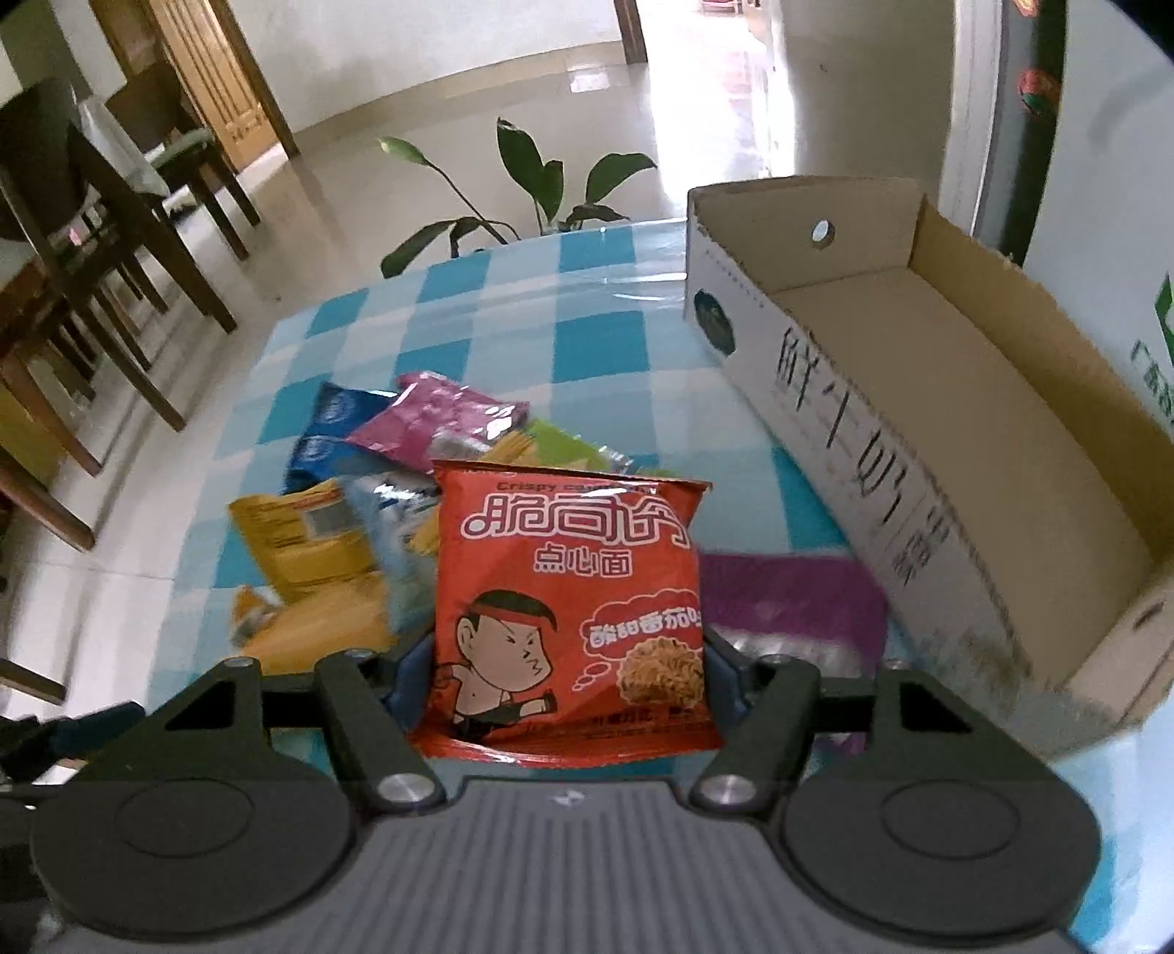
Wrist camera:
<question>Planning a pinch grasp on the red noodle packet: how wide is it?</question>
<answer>about 6.5 cm</answer>
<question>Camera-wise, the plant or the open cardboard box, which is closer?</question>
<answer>the open cardboard box</answer>
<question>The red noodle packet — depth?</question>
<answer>about 13.5 cm</answer>
